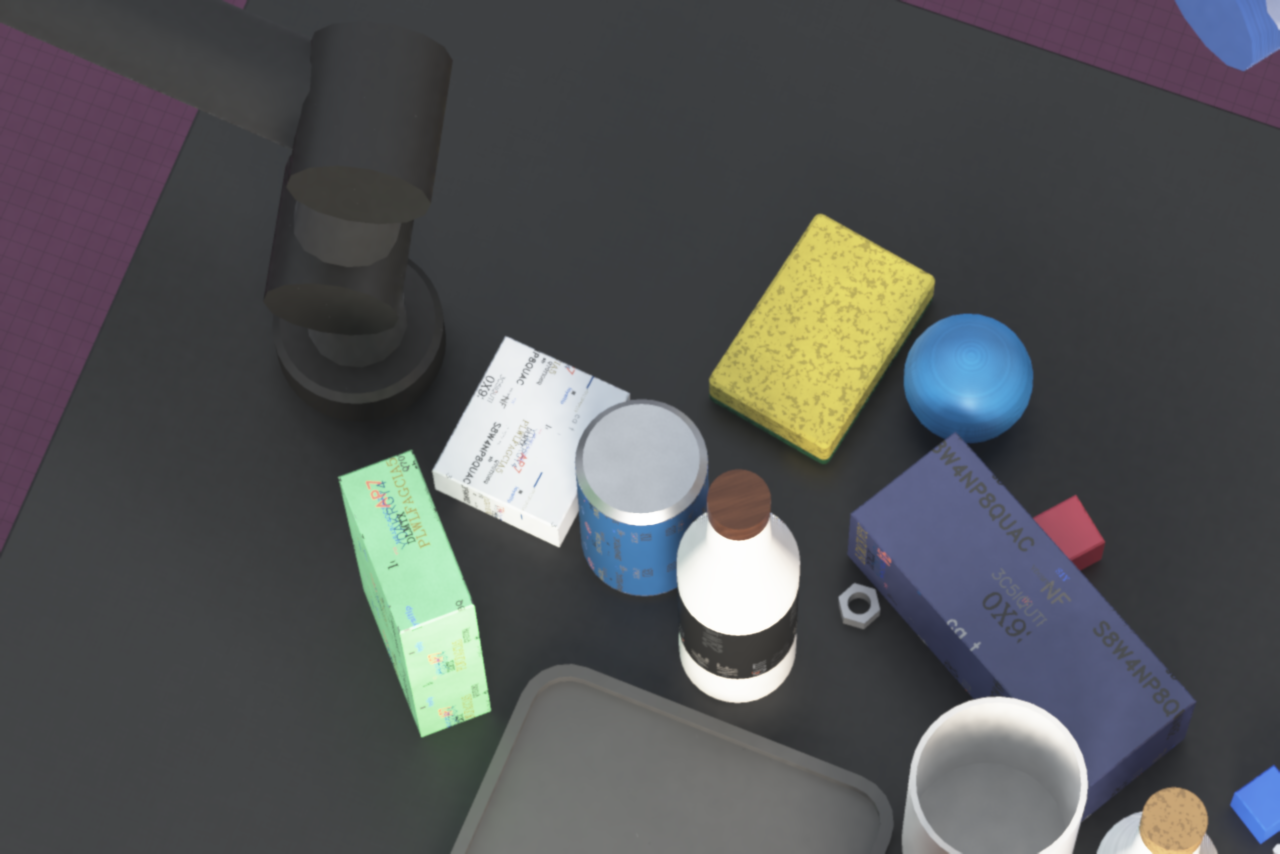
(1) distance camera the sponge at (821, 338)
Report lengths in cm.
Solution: The distance between the lens and the sponge at (821, 338) is 252 cm.
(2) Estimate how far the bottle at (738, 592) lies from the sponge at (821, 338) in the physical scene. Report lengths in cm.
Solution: The sponge at (821, 338) and the bottle at (738, 592) are 23 cm apart.
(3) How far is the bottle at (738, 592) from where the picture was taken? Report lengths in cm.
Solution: The bottle at (738, 592) appears at a camera distance of 233 cm.
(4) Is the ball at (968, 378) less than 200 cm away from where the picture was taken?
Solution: No.
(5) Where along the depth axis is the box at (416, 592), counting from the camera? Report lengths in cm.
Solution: In camera coordinates, the box at (416, 592) has a depth of 232 cm.
